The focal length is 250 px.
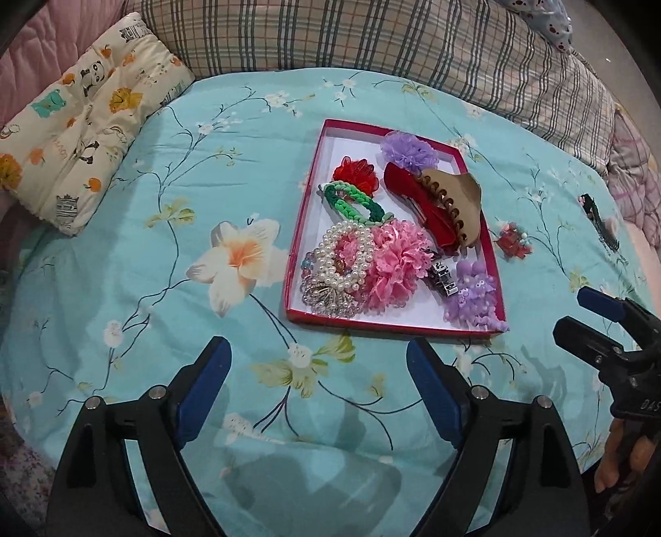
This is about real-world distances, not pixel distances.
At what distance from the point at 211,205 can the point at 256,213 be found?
5.9 centimetres

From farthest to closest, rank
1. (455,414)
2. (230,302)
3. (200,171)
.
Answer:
(200,171)
(230,302)
(455,414)

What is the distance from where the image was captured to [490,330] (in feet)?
0.64

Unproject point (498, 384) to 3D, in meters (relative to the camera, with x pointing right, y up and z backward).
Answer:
(0.170, -0.108, -0.179)

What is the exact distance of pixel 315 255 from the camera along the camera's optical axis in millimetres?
230

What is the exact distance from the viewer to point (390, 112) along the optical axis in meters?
0.36

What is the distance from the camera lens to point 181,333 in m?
0.20

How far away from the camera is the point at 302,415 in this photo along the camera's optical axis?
15.7cm

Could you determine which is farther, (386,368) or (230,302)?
(230,302)

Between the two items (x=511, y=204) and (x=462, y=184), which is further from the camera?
(x=511, y=204)

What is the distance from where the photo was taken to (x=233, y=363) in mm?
187

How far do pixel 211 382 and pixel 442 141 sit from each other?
0.46m

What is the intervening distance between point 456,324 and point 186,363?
0.819 ft

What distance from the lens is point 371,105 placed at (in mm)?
360

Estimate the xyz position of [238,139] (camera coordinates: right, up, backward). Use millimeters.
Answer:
(-118, 196, -330)

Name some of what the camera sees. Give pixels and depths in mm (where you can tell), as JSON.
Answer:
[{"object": "fluffy pink lace flower", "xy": [396, 264]}, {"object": "frilly red flower", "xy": [358, 173], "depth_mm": 272}, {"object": "soft red bow", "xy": [417, 202], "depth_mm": 272}, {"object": "green braided hair tie", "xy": [351, 202]}, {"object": "puffy purple flower", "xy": [409, 151], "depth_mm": 296}, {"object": "lumpy purple scrunchie", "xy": [475, 293], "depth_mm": 214}]

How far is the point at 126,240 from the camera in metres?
0.25

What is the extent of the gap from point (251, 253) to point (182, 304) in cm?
8.4
